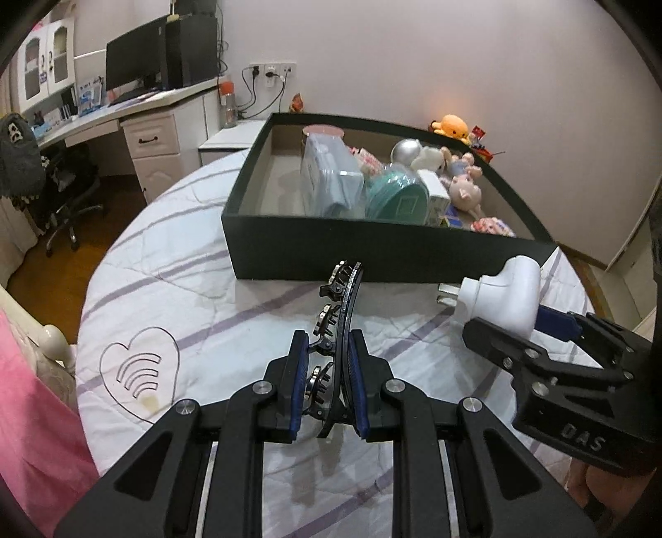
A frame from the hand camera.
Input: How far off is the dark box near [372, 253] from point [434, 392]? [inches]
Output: 3.8 in
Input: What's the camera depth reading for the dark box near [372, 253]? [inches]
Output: 6.2 in
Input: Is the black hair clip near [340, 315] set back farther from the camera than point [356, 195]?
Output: no
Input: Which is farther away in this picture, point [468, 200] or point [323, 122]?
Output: point [323, 122]
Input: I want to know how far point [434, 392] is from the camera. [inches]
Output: 5.2 in
